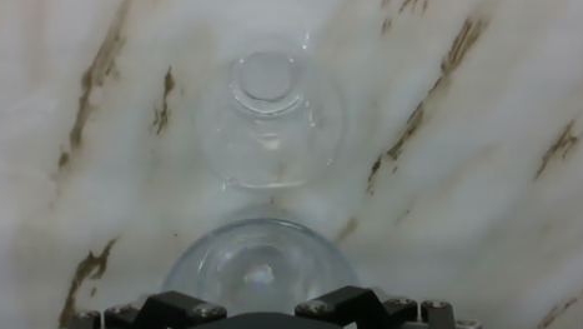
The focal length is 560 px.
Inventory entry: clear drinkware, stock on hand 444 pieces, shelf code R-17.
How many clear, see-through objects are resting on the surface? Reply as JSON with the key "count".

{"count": 2}

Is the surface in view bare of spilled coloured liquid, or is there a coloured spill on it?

The surface has no coloured spill on it, only a brown veined pattern.

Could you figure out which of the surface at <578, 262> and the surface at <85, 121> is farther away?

surface at <578, 262>

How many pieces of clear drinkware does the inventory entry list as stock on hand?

The entry lists 444 pieces in stock.

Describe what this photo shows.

The photo looks down on a pale, marble-patterned surface with brown streaks. Clear, see-through glassware with rounded outlines rests on it. Black parts of a gripper show along the bottom edge.

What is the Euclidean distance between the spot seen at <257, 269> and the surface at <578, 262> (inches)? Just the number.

8.9

